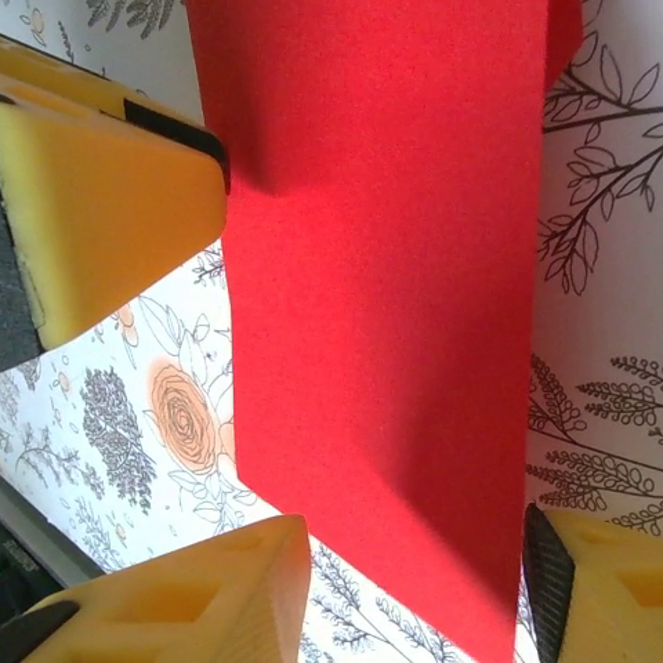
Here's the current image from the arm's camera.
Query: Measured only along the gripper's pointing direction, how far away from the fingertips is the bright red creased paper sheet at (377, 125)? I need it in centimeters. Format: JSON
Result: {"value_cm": 3.1}
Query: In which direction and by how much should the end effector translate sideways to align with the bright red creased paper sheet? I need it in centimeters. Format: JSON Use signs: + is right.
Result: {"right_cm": -0.7}
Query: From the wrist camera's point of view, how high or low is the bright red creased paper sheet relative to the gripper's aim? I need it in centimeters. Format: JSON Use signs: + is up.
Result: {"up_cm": 6.5}
